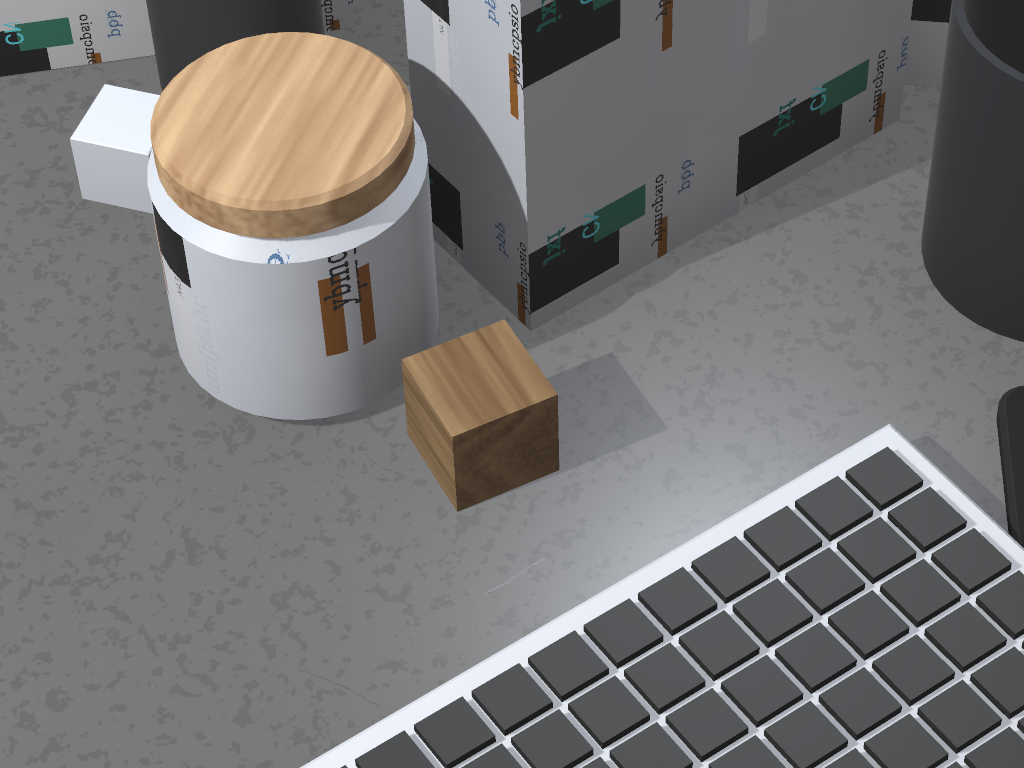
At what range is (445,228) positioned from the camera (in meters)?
0.836

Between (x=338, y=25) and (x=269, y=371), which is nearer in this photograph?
(x=269, y=371)

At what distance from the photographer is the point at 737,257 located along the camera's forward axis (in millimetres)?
840

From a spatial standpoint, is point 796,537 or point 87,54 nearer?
point 796,537

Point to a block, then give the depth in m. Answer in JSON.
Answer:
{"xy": [115, 148], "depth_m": 0.843}

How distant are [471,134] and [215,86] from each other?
0.262ft

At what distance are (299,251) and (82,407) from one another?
108 mm

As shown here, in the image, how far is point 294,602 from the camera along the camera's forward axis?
2.466ft

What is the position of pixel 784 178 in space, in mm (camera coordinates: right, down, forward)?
(91, -68, 858)

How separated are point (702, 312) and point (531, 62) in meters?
0.123

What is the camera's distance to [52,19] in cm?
89.4

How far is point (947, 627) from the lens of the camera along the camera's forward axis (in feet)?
2.357

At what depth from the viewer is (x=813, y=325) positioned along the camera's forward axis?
0.819 metres

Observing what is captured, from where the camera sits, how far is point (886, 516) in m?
0.749

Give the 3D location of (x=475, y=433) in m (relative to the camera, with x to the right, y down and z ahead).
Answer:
(-0.011, 0.014, 0.751)

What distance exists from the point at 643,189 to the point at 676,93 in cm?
3.5

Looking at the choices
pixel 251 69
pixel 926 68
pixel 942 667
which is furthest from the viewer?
pixel 926 68

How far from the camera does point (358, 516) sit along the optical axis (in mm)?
773
